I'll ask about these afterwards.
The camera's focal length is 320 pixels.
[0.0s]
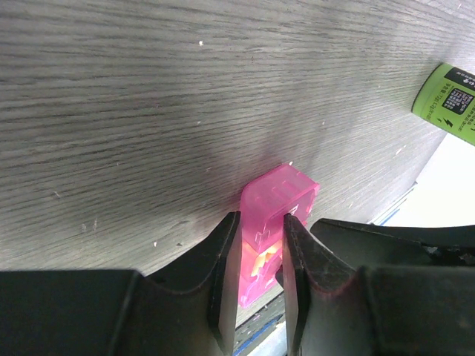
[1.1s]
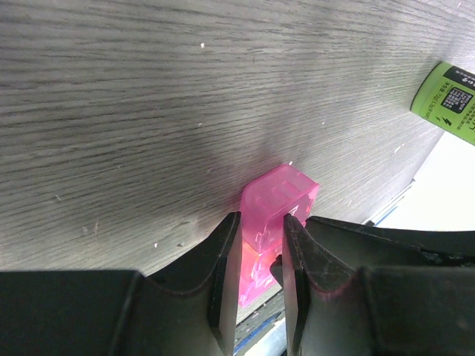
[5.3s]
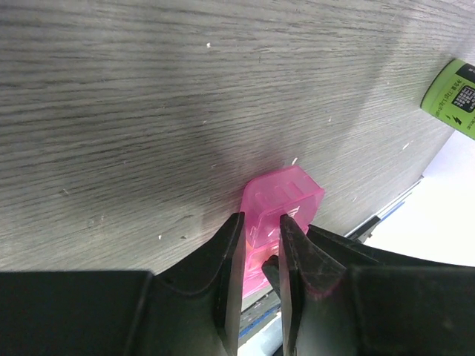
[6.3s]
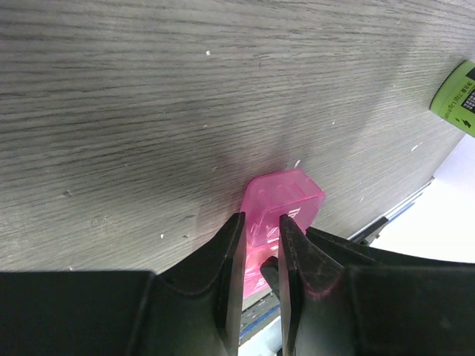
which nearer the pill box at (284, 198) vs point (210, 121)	point (210, 121)
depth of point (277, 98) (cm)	12.4
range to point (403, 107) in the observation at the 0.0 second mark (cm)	25.6
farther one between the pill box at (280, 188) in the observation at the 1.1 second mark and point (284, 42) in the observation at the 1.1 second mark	pill box at (280, 188) in the observation at the 1.1 second mark
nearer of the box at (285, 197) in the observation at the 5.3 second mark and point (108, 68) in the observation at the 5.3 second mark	point (108, 68) in the observation at the 5.3 second mark
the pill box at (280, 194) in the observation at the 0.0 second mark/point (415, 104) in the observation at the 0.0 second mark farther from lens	point (415, 104) in the observation at the 0.0 second mark
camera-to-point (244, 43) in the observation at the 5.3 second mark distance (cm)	9.6
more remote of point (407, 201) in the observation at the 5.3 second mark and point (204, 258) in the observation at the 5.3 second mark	point (407, 201) in the observation at the 5.3 second mark
